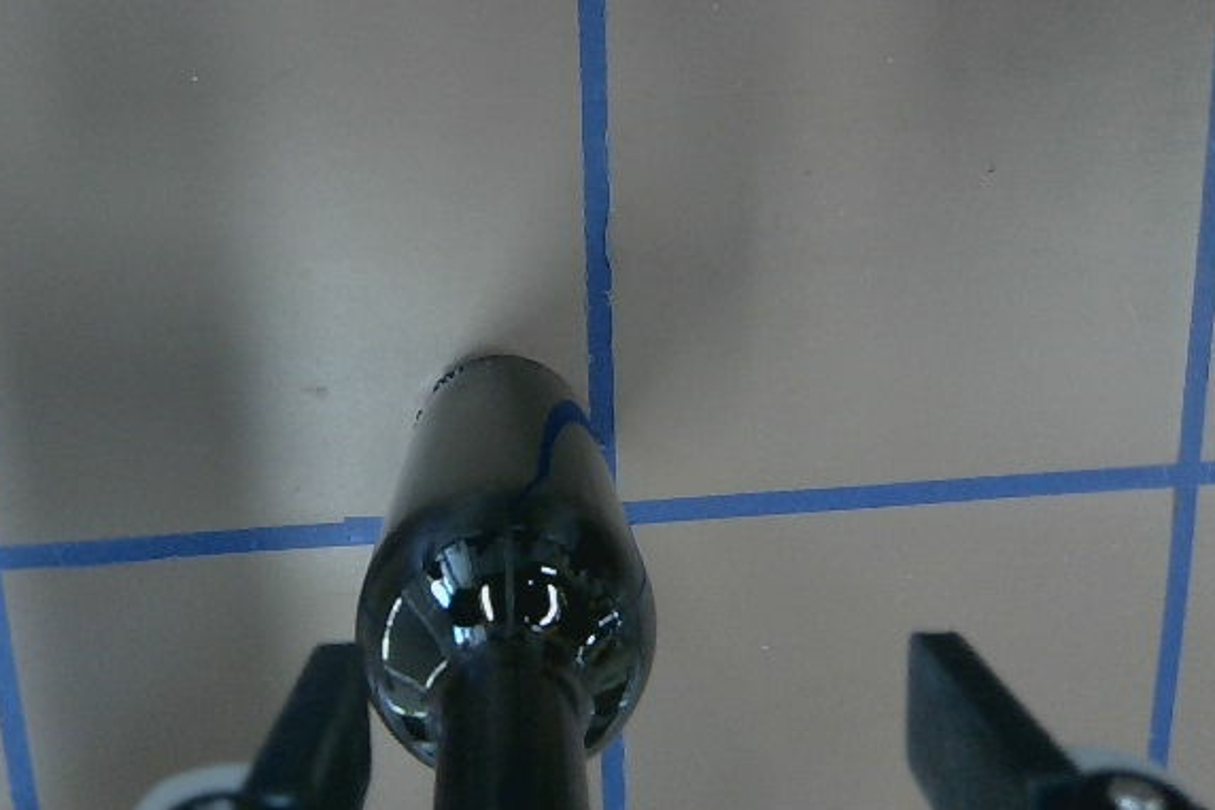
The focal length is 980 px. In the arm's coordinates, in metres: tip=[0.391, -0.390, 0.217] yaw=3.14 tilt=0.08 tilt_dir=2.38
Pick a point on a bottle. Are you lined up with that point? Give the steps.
Bottle: at (508, 636)
Where the gripper would land: (587, 486)
Error right in the image ≈ -0.020 m
Error up in the image ≈ -0.019 m
Image right, in the arm's axes = (cos(yaw), sin(yaw)) = (cos(3.14), sin(3.14)) = (-1.000, 0.002)
Image up, in the arm's axes = (-sin(yaw), cos(yaw)) = (-0.002, -1.000)
Move = error right × image right + error up × image up = -0.020 × (-1.000, 0.002) + (-0.019) × (-0.002, -1.000) = (0.020, 0.019) m
Goal = tip + move = (0.391, -0.390) + (0.020, 0.019) = (0.411, -0.371) m
Distance to move = √(0.020² + 0.019²) = 0.028 m
Lined up (within 0.02 m)? 0.028 ≥ 0.02, so no
